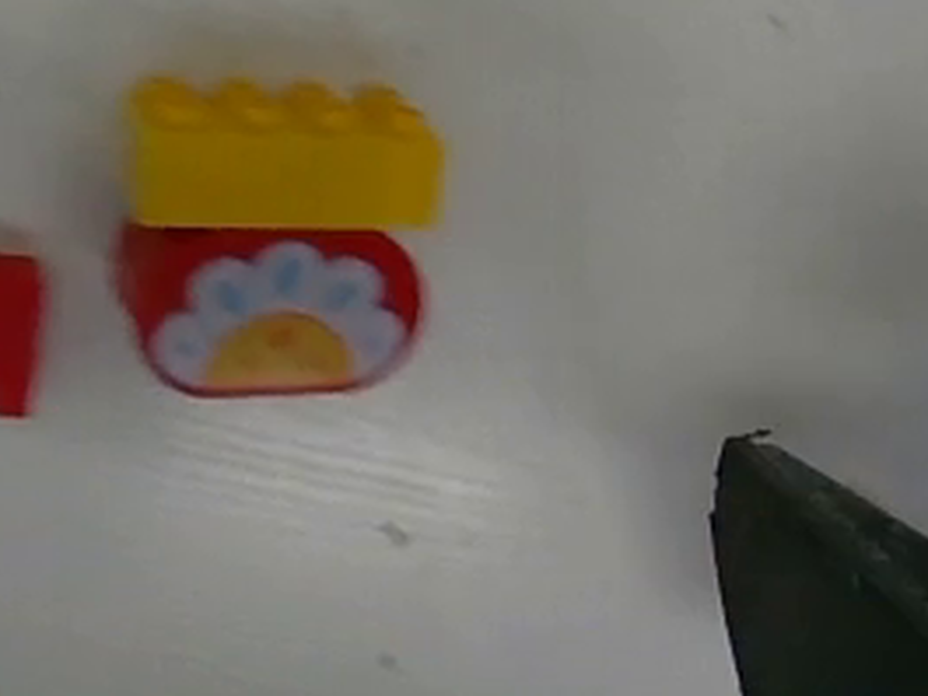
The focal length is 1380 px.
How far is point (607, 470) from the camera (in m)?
0.375
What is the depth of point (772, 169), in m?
0.355
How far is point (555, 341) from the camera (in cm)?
35.3
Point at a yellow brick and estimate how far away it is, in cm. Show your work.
Location: (236, 155)
Edges: (130, 150), (441, 157)
Size in pixels = √((441 − 130)² + (157 − 150)²) = 311 px
Physical size ≈ 6.4 cm
Depth = focal length × physical size / size in pixels = 1380 × 6.4 / 311 = 28.4 cm
